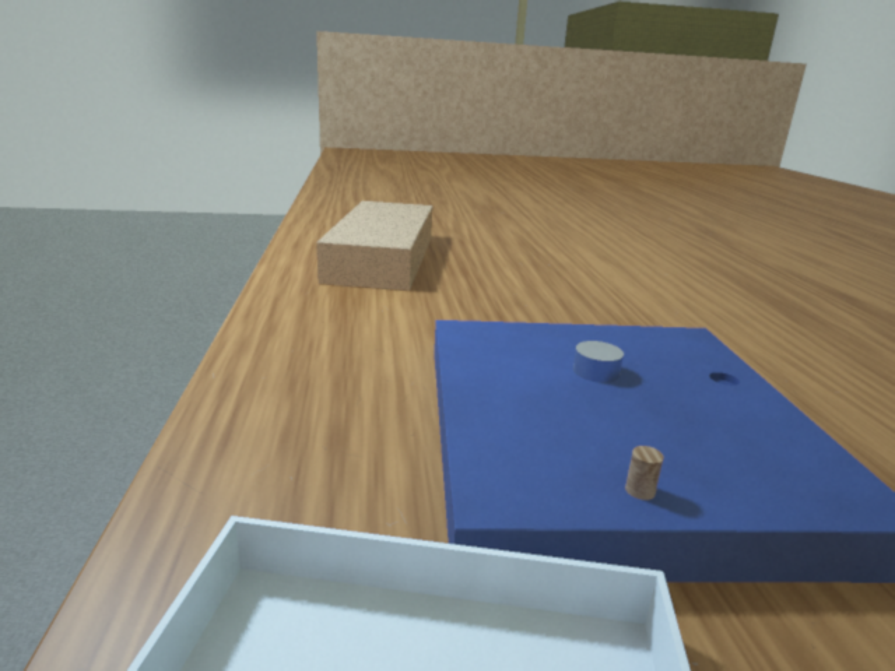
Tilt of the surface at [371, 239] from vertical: 89 degrees
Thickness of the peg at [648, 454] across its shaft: 11 millimetres
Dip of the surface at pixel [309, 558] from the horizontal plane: 90 degrees
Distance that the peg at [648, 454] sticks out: 17 millimetres
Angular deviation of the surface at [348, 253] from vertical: 0 degrees
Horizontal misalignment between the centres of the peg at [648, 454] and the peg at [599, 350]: 102 millimetres
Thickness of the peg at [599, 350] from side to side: 25 millimetres
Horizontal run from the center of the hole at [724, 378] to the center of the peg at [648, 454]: 126 millimetres
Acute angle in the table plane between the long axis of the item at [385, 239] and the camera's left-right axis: 86 degrees
